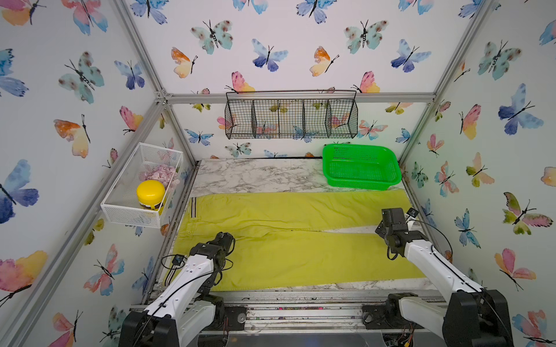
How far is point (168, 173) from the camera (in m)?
0.708
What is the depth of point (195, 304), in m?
0.621
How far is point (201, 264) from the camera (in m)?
0.549
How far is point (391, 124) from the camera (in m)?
1.064
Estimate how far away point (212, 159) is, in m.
1.257
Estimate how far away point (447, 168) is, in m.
0.911
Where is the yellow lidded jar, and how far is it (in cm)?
(150, 193), 64.2 cm
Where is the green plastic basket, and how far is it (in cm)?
(362, 166), 121.5 cm
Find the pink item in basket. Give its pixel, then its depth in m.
(168, 175), 0.701 m
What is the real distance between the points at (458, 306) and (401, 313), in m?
0.274
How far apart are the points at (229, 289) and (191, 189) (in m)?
0.554
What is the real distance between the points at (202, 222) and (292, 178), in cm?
49.5
